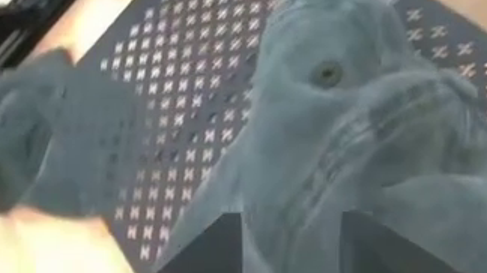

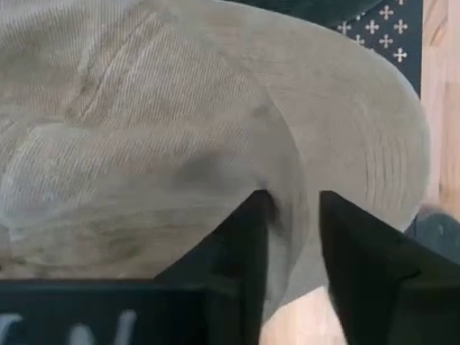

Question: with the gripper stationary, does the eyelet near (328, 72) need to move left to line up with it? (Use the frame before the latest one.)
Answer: yep

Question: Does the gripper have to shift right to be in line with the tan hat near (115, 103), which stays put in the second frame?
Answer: nope

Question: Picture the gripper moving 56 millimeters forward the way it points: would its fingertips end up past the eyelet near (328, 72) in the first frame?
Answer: nope

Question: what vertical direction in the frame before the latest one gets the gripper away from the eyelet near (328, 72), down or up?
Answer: down

